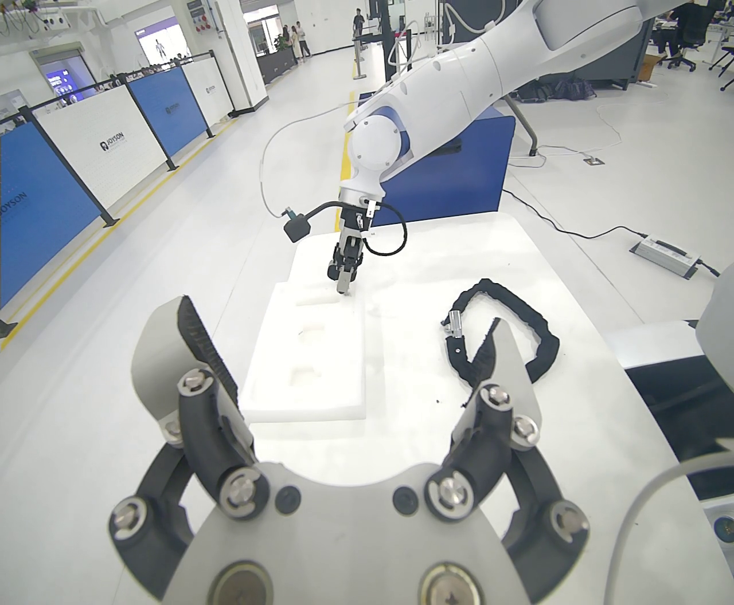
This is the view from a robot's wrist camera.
For the glossy white floor at pixel (201, 189) and the blue cabinet at pixel (459, 171), how much farther from the camera is the first?
1. 4.85 m 2. 1.02 m 3. 2.22 m
3
By what amount is the spot at pixel (242, 133) deeper than the spot at pixel (598, 126)?
1. 1.84 m 2. 0.76 m 3. 1.18 m
1
Give the depth of the spot at pixel (114, 67) relative to the camera.
1. 28.74 m 2. 15.04 m 3. 7.87 m 4. 4.12 m
4
Looking at this photo, what's the depth of the spot at pixel (601, 540)?
1. 2.37 m 2. 0.56 m 3. 0.27 m 4. 1.15 m
3
closest to cam between the spot at pixel (360, 148) and the spot at pixel (249, 169)?
1. the spot at pixel (249, 169) 2. the spot at pixel (360, 148)
2
For this image, determine the depth of the spot at pixel (484, 11).
1. 2.82 m 2. 5.19 m
1
